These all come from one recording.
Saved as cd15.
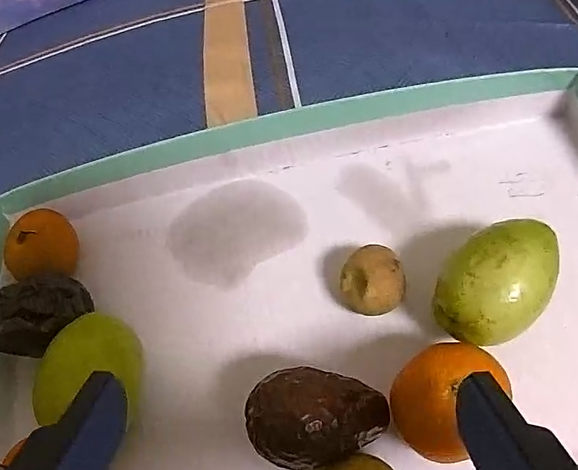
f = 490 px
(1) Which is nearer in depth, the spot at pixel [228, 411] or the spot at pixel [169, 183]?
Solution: The spot at pixel [228, 411].
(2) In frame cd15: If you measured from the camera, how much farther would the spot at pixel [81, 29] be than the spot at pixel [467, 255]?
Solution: 163 mm.
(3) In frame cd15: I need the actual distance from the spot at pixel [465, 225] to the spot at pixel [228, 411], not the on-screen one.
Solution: 119 mm.
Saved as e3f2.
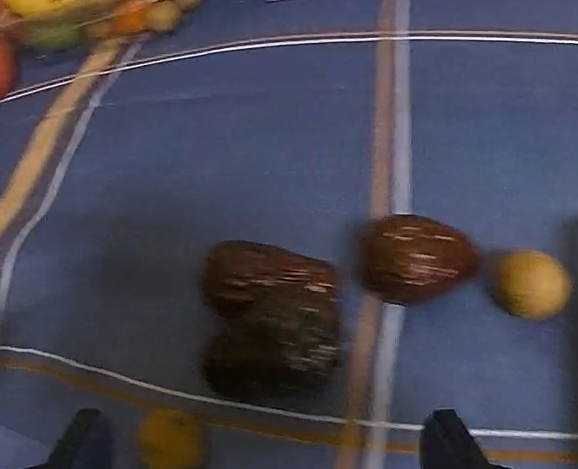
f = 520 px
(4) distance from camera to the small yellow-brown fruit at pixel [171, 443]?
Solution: 170 mm.
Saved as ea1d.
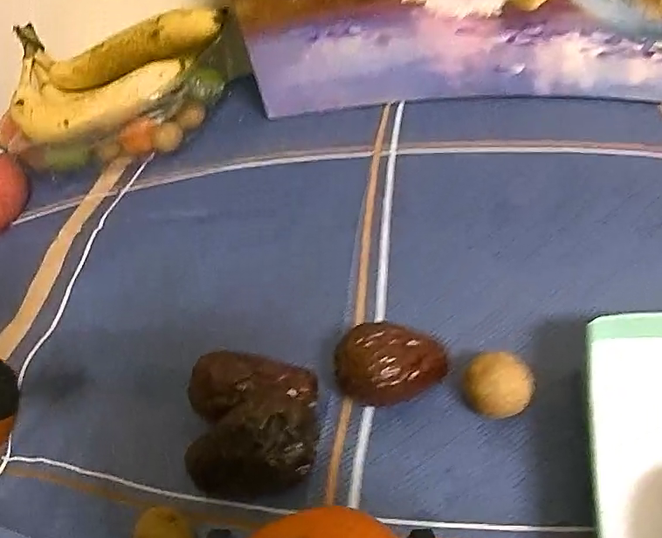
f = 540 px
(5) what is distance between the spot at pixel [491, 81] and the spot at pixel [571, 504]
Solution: 288 mm.
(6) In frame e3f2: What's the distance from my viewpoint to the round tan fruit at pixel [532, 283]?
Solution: 169 mm.
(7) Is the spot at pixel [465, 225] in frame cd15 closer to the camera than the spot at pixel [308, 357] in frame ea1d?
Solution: Yes.
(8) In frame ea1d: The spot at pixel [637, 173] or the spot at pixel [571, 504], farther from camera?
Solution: The spot at pixel [637, 173].
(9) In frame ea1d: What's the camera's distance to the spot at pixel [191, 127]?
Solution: 417 mm.
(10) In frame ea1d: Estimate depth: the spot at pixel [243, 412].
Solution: 193 mm.
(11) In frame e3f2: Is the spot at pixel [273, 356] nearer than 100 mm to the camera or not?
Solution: No.
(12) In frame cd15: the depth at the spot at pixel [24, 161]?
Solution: 248 mm.
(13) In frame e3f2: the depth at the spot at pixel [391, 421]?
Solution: 172 mm.
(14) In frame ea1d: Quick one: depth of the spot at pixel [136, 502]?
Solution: 206 mm.
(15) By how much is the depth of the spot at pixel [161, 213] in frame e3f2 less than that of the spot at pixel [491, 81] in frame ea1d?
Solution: 100 mm.
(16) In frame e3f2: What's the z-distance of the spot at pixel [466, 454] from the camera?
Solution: 85 mm.
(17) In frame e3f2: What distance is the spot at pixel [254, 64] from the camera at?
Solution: 308 mm.
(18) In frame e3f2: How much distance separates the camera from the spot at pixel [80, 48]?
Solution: 401 mm.
